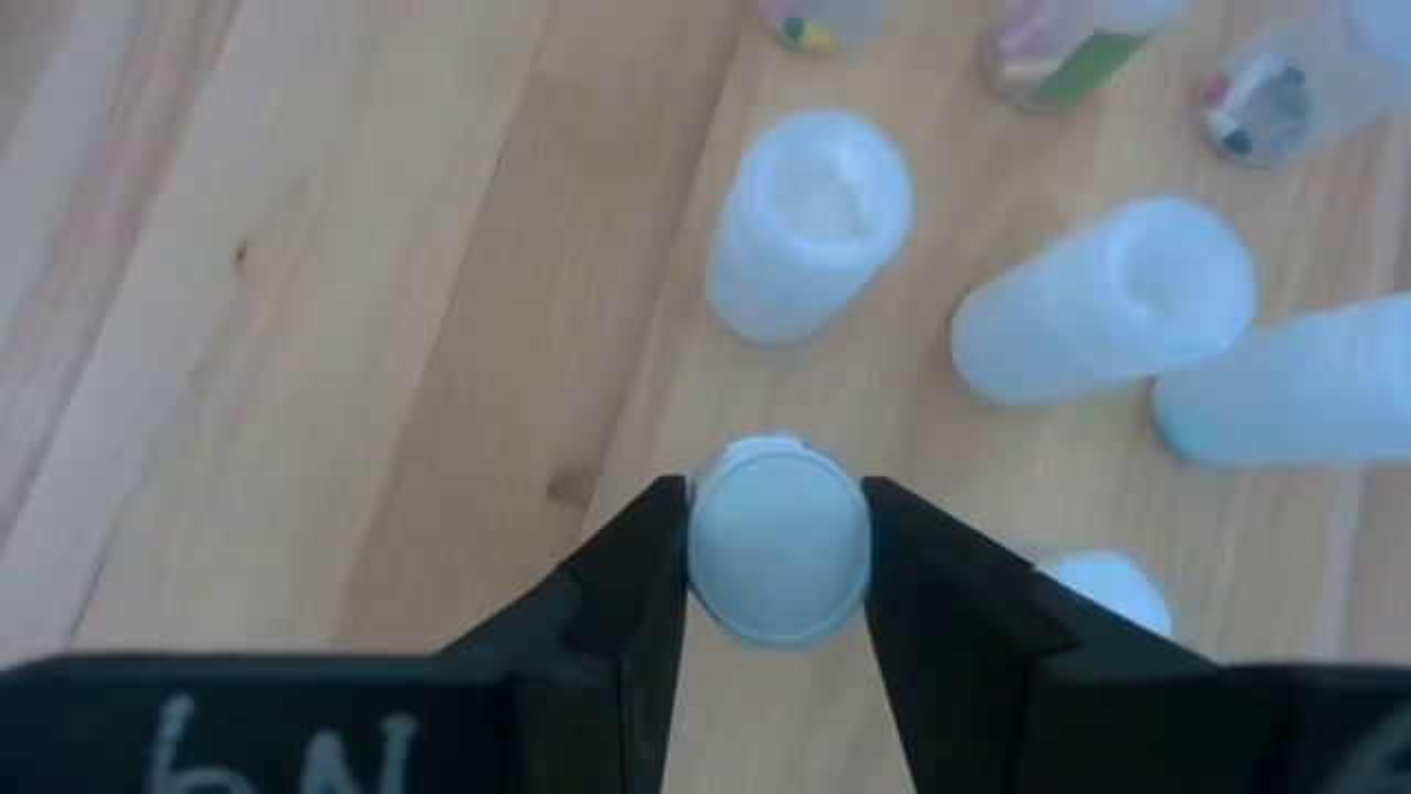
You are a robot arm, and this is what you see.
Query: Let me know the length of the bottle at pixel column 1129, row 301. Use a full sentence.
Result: The estimate for the length of the bottle at pixel column 1129, row 301 is 6.3 cm.
